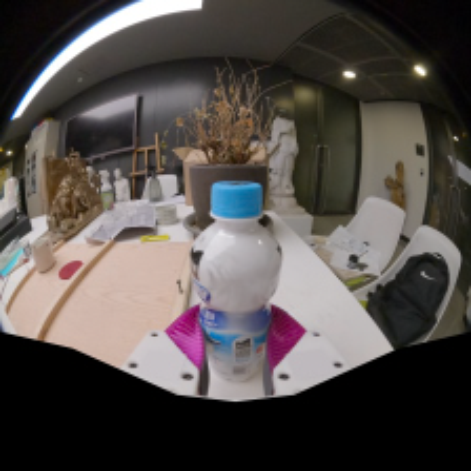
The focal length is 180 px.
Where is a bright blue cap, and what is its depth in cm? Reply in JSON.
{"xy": [238, 200], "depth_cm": 8.8}
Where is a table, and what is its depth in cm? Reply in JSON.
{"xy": [116, 295], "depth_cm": 27.4}
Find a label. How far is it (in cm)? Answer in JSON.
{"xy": [236, 337], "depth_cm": 10.3}
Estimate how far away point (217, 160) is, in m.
0.49
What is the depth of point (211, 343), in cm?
11.1
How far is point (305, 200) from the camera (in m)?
3.12
